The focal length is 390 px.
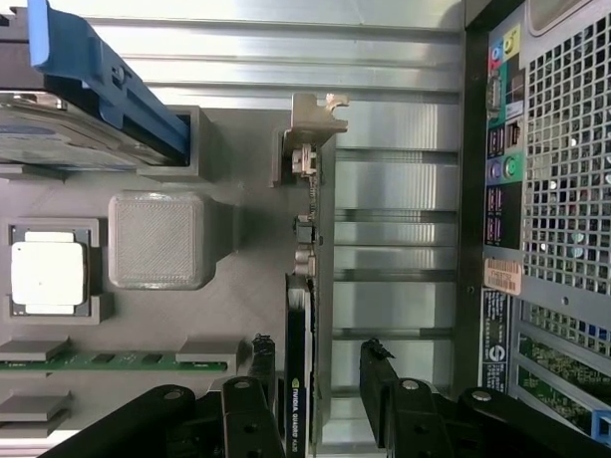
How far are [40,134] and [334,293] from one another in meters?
0.184

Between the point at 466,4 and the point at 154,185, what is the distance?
224 millimetres

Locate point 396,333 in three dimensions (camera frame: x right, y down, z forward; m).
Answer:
(0.061, 0.070, 0.264)

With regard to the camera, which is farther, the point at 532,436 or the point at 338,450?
the point at 338,450

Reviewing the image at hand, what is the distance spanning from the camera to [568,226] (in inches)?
6.89

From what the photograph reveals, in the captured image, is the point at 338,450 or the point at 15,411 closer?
the point at 15,411

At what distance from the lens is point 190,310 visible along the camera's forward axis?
0.824 ft

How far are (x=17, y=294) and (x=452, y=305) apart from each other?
271 millimetres

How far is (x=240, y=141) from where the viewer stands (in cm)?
24.9

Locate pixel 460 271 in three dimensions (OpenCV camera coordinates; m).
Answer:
(0.098, 0.027, 0.248)

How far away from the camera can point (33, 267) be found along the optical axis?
229 mm

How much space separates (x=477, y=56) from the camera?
242 mm

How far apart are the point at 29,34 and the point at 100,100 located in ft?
0.094

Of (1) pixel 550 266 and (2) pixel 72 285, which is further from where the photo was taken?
(2) pixel 72 285

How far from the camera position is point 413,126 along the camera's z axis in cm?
26.0

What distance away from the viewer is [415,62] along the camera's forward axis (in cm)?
25.8

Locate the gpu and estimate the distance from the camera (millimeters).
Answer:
(308, 252), 180 millimeters

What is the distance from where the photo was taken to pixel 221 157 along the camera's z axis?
24.9 cm
